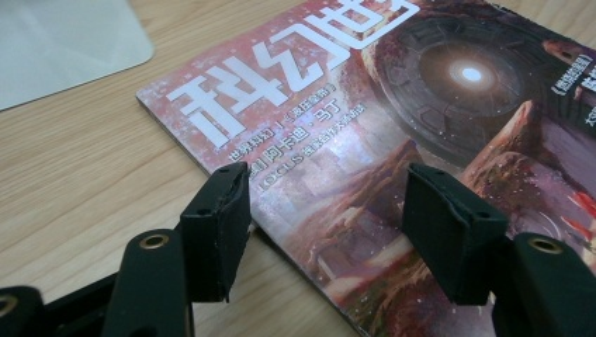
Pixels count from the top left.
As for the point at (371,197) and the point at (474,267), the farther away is the point at (371,197).
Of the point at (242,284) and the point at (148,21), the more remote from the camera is the point at (148,21).
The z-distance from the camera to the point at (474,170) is 109 millimeters.
